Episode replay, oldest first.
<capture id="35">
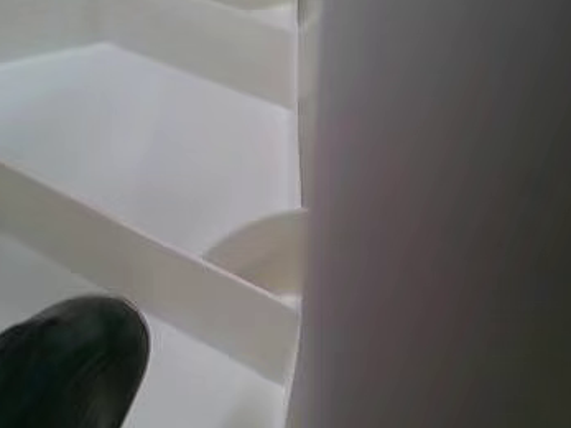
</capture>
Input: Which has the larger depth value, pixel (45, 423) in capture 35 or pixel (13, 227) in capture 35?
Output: pixel (13, 227) in capture 35
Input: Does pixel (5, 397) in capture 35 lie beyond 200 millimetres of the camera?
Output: nope
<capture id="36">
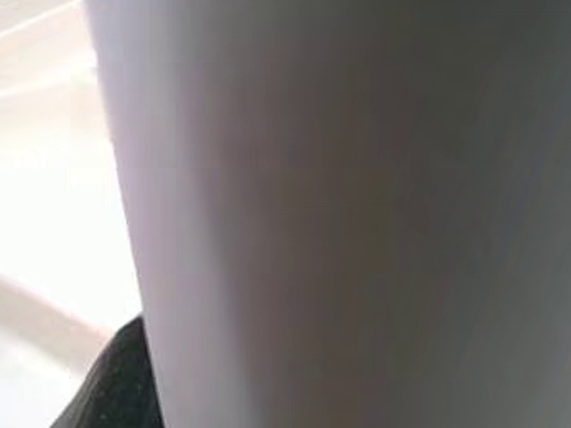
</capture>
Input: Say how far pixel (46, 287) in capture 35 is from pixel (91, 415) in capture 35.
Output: roughly 101 millimetres
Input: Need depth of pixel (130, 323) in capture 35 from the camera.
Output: roughly 89 millimetres
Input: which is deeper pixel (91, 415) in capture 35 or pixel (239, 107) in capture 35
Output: pixel (239, 107) in capture 35
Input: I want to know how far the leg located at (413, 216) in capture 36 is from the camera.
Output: roughly 50 millimetres
